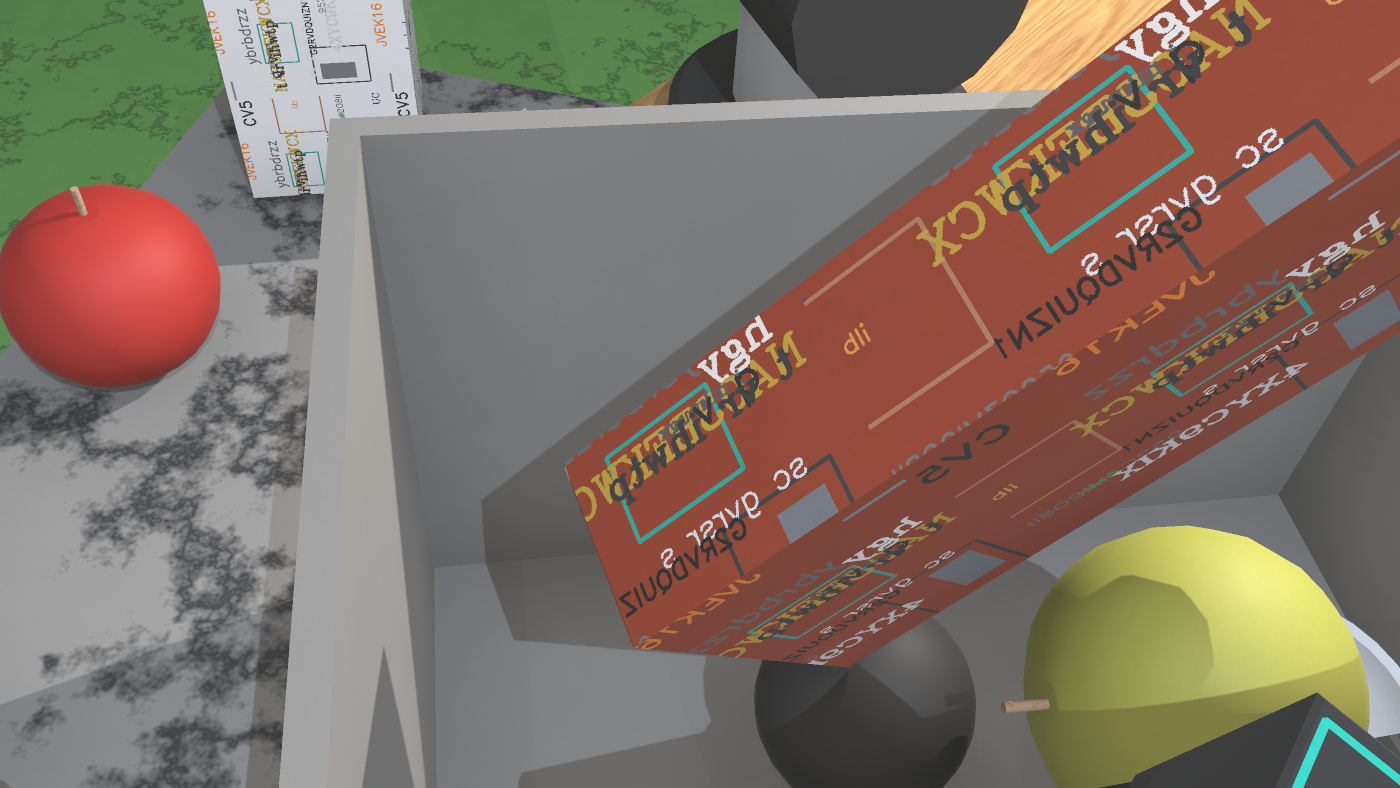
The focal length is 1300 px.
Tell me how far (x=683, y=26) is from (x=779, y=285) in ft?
6.310

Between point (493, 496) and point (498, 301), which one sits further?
point (493, 496)

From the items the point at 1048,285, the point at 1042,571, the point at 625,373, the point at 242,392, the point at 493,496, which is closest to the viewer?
the point at 1048,285

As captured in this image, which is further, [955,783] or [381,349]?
[955,783]

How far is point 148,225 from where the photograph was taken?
42.6cm

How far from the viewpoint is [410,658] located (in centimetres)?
31.6

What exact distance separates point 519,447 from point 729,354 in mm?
140

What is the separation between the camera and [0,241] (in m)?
1.737

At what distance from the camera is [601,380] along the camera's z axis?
0.357 meters

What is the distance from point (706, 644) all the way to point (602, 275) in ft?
0.356

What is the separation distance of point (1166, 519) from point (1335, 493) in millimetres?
52

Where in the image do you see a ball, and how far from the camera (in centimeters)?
(870, 715), 30.9 centimeters

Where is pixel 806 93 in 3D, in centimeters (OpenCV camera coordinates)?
(4.0, -11.4, 49.2)

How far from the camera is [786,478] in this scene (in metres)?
0.234

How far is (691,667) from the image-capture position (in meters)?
0.391

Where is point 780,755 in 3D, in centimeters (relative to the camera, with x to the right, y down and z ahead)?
(2.0, 9.0, 32.2)

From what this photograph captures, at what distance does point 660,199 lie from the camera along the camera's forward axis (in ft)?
1.024

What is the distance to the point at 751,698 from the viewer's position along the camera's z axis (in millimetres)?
386
